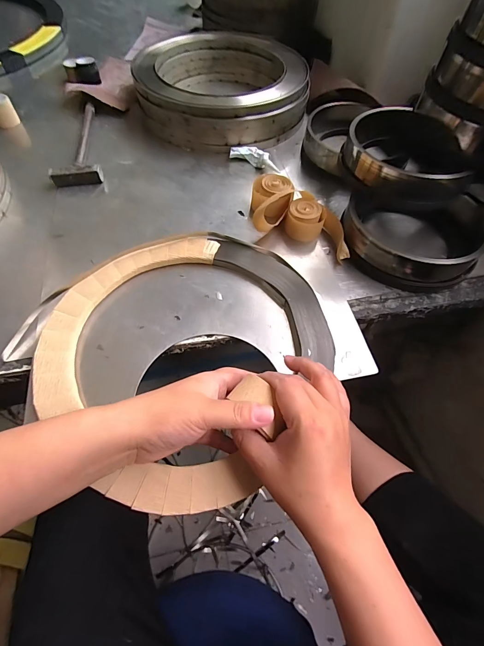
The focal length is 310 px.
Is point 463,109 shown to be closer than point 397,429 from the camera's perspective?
Yes

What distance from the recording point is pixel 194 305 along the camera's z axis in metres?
0.38

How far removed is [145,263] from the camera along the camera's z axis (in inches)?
15.56

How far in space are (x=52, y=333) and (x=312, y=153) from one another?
0.48m

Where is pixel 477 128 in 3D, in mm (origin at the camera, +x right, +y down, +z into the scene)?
(293, -241, 389)

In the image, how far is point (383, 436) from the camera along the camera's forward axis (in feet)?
3.35

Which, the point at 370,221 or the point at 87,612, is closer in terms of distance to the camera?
the point at 87,612

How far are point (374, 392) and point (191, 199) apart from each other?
2.840 ft

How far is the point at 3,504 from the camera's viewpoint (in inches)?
8.05

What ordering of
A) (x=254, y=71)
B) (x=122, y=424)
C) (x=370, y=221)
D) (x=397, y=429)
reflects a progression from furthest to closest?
(x=397, y=429) → (x=254, y=71) → (x=370, y=221) → (x=122, y=424)

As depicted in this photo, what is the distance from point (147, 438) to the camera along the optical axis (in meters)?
0.23

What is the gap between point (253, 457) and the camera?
25.2 cm

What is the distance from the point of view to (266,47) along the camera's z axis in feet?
2.09

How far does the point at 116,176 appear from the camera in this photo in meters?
0.51

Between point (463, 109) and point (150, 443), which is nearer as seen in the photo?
point (150, 443)

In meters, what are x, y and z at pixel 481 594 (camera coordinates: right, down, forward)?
(0.227, 0.256, 0.296)

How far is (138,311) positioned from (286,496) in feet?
0.82

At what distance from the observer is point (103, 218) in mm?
451

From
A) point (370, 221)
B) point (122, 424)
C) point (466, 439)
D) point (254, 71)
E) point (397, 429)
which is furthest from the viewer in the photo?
point (397, 429)

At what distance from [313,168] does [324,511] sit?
0.53m

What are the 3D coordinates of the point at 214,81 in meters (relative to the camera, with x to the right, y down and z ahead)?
(-0.063, -0.542, 0.704)

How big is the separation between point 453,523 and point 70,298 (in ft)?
1.60

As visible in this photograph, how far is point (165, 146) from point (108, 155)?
0.325 ft
